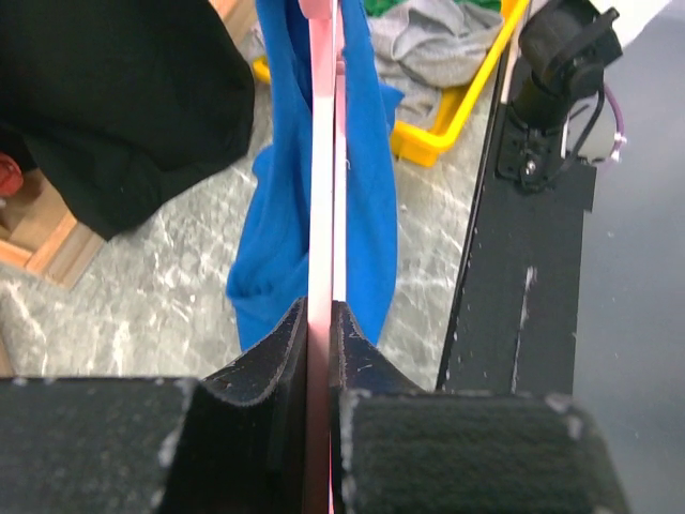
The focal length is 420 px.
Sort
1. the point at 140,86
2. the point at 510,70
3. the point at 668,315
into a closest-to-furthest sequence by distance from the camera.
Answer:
the point at 140,86 → the point at 668,315 → the point at 510,70

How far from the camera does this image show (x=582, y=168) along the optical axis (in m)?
0.49

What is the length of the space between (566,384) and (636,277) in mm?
146

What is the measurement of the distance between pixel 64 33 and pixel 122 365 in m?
0.28

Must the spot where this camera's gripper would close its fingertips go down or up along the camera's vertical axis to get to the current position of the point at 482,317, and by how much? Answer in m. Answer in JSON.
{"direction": "down", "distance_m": 0.040}

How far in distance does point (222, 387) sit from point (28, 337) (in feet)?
1.46

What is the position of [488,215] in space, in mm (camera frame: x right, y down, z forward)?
(163, -49, 463)

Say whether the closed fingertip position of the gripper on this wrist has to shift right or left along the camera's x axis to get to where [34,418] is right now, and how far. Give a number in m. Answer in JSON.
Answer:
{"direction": "left", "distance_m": 0.018}

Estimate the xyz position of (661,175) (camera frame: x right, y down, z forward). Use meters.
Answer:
(0.376, -0.099, 0.485)

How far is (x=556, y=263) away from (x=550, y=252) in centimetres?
1.4

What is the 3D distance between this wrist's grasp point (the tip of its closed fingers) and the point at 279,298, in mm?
228

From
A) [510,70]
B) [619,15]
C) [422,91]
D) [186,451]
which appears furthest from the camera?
[510,70]

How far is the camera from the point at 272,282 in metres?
0.38

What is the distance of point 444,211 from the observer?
468 mm

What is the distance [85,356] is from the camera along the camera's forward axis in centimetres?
40.1

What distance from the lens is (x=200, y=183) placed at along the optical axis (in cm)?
48.1

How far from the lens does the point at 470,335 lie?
1.343ft

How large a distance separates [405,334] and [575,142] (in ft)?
1.02

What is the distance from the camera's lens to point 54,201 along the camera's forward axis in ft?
1.52

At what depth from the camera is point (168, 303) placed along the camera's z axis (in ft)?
1.39

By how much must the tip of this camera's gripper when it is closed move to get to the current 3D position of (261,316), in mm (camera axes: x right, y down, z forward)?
(-65, 33, 226)

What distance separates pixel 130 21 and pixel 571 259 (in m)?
0.45

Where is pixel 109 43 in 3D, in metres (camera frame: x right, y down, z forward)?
(-0.167, -0.156, 0.298)

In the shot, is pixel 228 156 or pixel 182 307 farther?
pixel 228 156

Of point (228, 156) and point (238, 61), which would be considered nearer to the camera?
point (238, 61)

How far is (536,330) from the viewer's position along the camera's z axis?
409 millimetres
